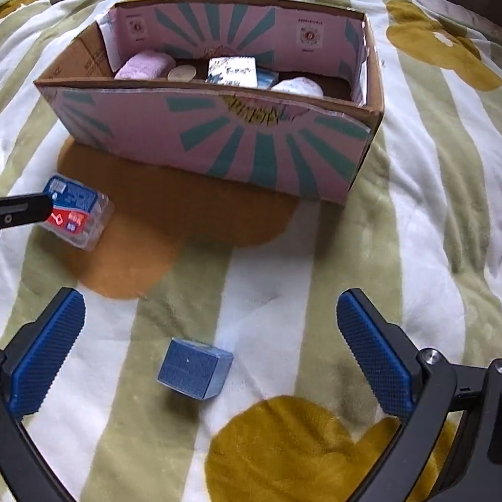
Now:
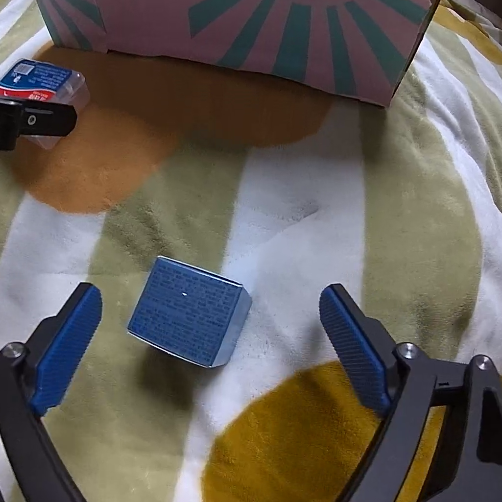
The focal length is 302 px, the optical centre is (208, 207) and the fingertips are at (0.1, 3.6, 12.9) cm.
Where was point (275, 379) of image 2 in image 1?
[247, 404]
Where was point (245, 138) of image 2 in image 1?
[231, 239]
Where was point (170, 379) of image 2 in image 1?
[185, 405]
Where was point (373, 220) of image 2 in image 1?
[313, 306]
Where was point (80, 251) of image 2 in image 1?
[123, 325]
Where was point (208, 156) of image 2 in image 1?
[203, 258]
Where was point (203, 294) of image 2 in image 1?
[198, 361]
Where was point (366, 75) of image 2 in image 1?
[324, 179]
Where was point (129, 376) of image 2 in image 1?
[160, 403]
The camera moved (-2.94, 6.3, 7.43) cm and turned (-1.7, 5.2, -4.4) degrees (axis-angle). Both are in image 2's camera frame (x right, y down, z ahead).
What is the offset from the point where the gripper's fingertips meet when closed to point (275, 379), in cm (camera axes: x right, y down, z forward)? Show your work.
Match in image 1: (247, 404)
Lens distortion: large, but it has little effect on this depth
With the camera's turn undone = (247, 404) rotated by (1.7, -5.2, 4.4) degrees = (204, 392)
Shift in x = 204 - 275 = -71 px
Pixels from centre = 204 - 208 = -4 px
Depth = (focal length × move right - pixels from centre × move ahead) / shift = (302 × (-2.94) - (-4) × 7.43) / (-71) = (-887.88 - (-29.72)) / (-71) = -858.16 / (-71) = 12.1 cm
Right of the camera ≈ 3.1 cm
Down from the camera ≈ 8.0 cm
Offset = (right, down, depth) - fingertips = (3.1, 8.0, 12.1) - (0.1, 3.6, 12.9) = (3.0, 4.4, -0.8) cm
Between the fingers? no
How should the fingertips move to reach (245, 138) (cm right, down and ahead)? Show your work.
Match in image 1: (231, 239)
Lens distortion: small
With the camera's turn undone = (231, 239) rotated by (1.7, -5.2, 4.4) degrees = (201, 231)
Shift in y = 231 - 138 = 93 px
Pixels from centre = 231 - 207 = 24 px
Depth = (focal length × move down - pixels from centre × move ahead) / shift = (302 × 6.3 - 24 × 7.43) / 93 = (1902.6 - 178.32) / 93 = 1724.28 / 93 = 18.5 cm
Right of the camera = (x - centre x) × depth / focal length = (245 - 208) × 18.5 / 302 = 2.3 cm
Down from the camera = (y - centre y) × depth / focal length = (138 - 207) × 18.5 / 302 = -4.2 cm
Offset = (right, down, depth) - fingertips = (2.3, -4.2, 18.5) - (0.1, 3.6, 12.9) = (2.2, -7.8, 5.6) cm
Between the fingers? no
